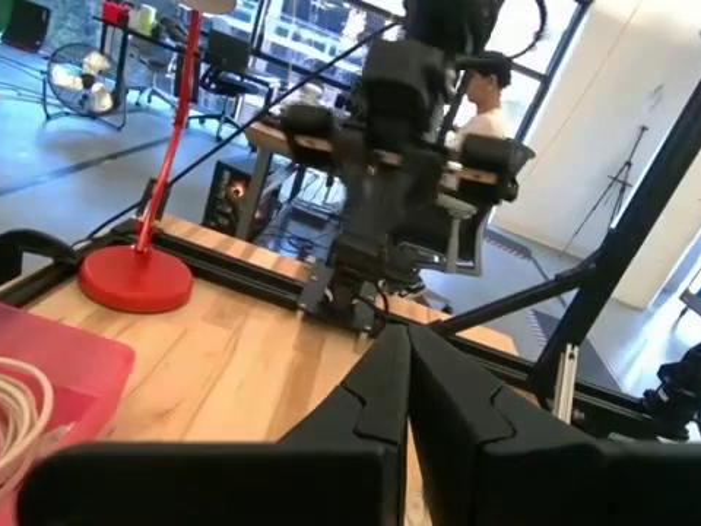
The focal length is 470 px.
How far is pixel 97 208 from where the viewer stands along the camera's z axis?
2770mm

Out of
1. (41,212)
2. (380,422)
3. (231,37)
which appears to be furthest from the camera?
(231,37)

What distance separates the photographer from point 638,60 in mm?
4041

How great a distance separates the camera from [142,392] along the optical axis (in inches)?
20.31

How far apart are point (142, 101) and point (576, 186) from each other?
437.1cm

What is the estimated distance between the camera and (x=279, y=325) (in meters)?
0.720

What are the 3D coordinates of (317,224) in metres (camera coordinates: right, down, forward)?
(-0.210, -0.249, 3.081)

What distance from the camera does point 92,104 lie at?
4.087 metres

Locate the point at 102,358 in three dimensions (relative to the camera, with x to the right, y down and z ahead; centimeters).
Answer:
(-24.5, 9.5, 47.3)

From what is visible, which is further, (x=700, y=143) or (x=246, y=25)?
(x=246, y=25)

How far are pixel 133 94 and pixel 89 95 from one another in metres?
0.718

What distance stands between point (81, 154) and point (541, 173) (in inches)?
155.99

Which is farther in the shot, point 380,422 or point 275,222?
point 275,222

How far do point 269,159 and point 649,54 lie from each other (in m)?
3.793

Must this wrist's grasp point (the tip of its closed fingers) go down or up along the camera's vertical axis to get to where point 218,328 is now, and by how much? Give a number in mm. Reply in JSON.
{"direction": "down", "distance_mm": 70}

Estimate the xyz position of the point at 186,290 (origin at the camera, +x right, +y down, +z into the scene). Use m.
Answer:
(-0.233, 0.039, 0.680)

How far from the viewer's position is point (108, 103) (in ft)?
13.803

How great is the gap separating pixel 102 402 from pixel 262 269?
1.394ft

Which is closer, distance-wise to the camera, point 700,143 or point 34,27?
point 700,143

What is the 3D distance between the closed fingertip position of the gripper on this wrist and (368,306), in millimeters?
656

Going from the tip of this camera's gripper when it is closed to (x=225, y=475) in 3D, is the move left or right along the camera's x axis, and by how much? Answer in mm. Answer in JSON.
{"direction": "left", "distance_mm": 23}

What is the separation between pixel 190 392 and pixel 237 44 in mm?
4404

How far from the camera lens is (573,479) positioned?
3.7 cm

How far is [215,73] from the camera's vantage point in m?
4.514

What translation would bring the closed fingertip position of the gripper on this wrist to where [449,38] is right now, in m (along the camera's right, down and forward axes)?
(0.064, -0.195, 0.258)

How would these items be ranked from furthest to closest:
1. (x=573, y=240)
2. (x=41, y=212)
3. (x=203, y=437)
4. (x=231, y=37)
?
(x=573, y=240), (x=231, y=37), (x=41, y=212), (x=203, y=437)

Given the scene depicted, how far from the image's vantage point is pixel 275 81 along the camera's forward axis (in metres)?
4.500
